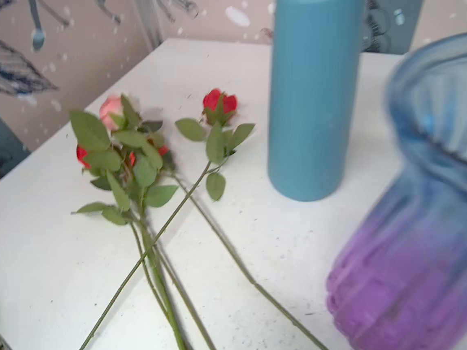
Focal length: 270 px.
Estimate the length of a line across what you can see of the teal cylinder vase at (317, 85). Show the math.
Real size ≈ 7.9 cm
Edge pixels: (271, 82), (355, 89)
Apparent size = √((355 - 271)² + (89 - 82)²) = 84 px
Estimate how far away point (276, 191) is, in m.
0.383
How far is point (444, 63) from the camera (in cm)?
13.2
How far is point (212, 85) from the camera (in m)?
0.579
